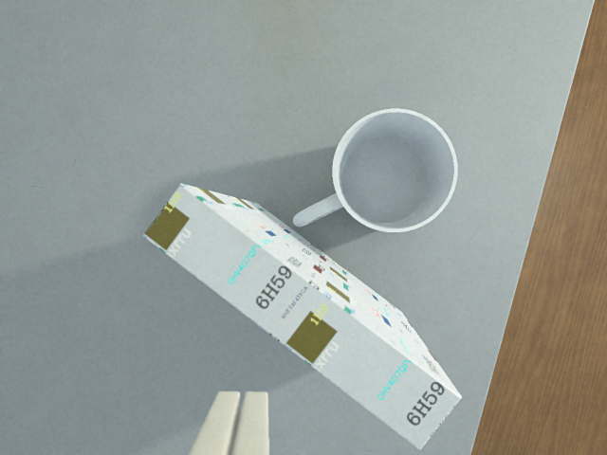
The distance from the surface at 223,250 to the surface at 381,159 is 220 mm.
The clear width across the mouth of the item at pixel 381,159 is 81 mm.
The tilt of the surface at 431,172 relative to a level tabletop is 85 degrees.
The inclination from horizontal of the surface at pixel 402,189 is 0 degrees.
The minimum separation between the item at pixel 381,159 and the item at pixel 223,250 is 7 mm.
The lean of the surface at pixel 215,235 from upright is 90 degrees.
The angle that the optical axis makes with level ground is 85 degrees.
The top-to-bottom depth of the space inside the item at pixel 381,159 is 72 mm.
